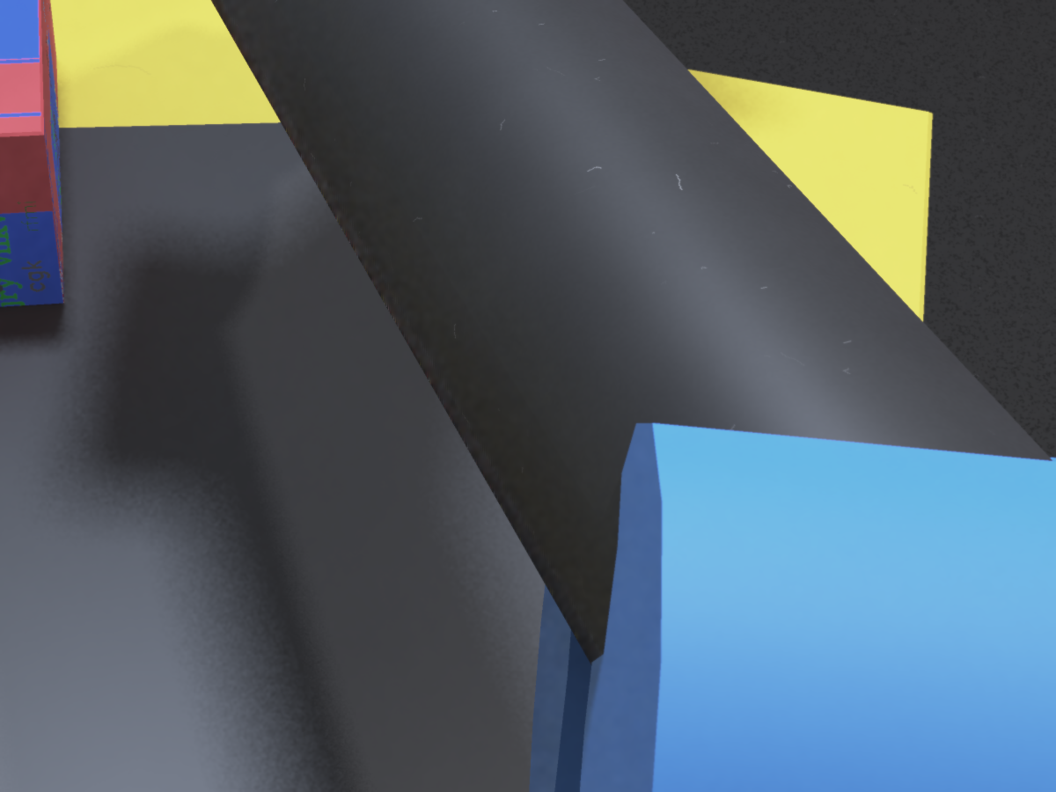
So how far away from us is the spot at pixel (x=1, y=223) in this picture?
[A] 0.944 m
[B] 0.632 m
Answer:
B
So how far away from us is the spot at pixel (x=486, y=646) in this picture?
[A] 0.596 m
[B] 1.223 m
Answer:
A
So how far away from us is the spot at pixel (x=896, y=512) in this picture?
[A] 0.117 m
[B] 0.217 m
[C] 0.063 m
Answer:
B
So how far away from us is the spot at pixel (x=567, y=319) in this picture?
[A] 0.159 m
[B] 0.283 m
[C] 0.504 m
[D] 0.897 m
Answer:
B
